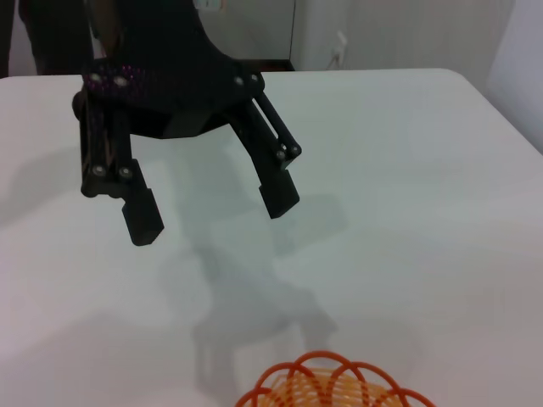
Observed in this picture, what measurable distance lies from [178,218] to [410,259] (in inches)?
8.12

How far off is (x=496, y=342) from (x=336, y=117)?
31.6 centimetres

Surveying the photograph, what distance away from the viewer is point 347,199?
0.50 meters

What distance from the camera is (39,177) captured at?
477 millimetres

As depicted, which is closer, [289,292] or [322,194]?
[289,292]

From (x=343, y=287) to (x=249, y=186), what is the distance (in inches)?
5.61

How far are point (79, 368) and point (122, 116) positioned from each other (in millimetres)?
199

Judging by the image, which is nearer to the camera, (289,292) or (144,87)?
(144,87)

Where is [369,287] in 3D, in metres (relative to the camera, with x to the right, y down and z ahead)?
(0.075, 0.067, 0.419)

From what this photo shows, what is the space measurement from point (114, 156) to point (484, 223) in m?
0.39

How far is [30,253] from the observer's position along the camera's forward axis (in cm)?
41.0

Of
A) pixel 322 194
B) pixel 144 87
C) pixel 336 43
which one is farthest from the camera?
pixel 336 43

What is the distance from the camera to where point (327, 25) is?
146.8 cm

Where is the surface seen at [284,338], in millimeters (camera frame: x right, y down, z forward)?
(5, 97, 374)

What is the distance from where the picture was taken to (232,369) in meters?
0.35

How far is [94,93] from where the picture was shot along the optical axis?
21.5cm

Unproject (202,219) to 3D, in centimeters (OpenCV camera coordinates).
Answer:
(-6.7, 1.2, 45.8)

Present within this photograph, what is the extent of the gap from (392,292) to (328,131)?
231mm

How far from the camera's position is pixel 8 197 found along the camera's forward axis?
0.45 m

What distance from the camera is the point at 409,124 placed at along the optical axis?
0.61 metres

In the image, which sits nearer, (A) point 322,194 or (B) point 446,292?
(B) point 446,292

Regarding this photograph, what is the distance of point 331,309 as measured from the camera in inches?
15.65

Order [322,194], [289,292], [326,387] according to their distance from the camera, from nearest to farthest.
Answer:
1. [326,387]
2. [289,292]
3. [322,194]
